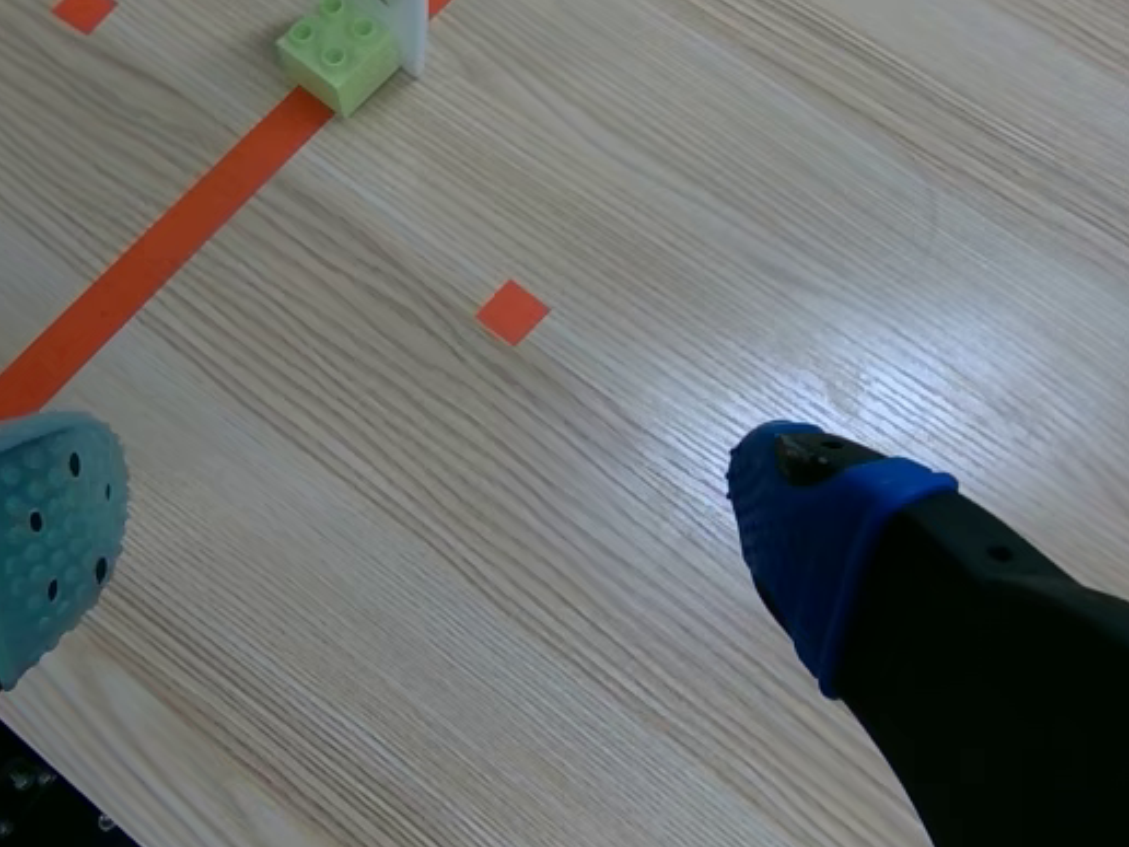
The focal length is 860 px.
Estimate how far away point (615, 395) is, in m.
0.308
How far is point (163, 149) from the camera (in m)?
0.330
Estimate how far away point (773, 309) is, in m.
0.322
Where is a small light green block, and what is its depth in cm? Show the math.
Pixel: (335, 51)
Edges: (301, 17), (376, 91)
Apparent size = sqrt((376 - 301)**2 + (91 - 17)**2) = 105 px
Physical size ~ 3.8 cm
Distance = focal length * physical size / apparent size = 860 * 3.8 / 105 = 31.1 cm
